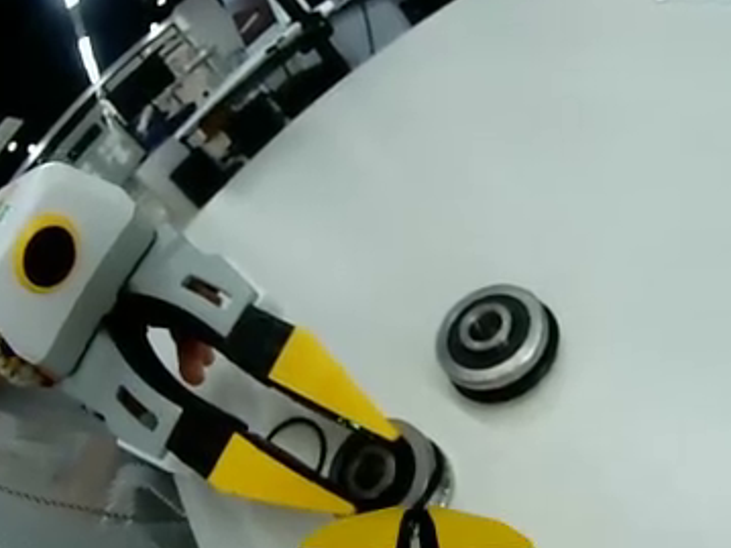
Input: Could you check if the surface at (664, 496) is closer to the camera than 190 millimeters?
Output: Yes
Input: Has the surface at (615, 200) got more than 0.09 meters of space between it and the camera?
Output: Yes
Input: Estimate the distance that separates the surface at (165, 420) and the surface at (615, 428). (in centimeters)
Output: 15.0 centimeters
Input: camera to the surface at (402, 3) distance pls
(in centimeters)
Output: 174.8 centimeters
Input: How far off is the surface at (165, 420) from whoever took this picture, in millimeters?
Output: 135 millimeters
